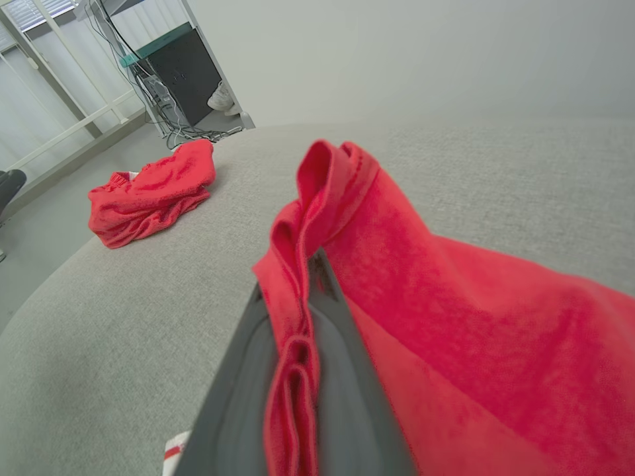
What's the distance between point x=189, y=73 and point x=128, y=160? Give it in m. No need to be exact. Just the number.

0.73

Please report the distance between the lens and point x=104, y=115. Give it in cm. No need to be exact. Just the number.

253

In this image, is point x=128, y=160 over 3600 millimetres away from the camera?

No.

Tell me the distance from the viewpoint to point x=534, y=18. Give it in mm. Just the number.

439

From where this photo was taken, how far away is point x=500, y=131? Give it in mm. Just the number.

286

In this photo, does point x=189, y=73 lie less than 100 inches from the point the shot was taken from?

Yes.

